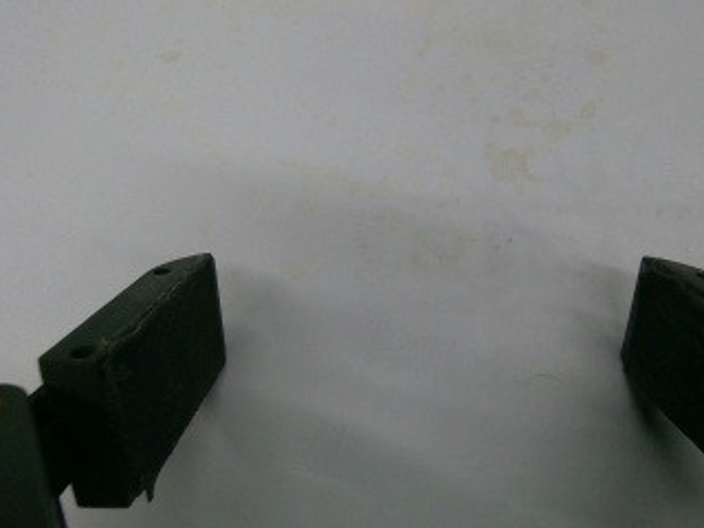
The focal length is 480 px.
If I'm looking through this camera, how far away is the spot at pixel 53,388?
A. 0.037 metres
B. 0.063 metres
B
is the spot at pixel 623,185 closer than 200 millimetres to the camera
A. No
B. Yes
B
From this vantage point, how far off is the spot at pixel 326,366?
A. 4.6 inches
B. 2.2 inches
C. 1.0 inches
A
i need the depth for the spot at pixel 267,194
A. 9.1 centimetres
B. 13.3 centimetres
B
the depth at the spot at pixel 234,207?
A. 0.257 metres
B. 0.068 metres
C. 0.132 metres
C
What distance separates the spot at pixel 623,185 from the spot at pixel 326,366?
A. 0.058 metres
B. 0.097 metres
B
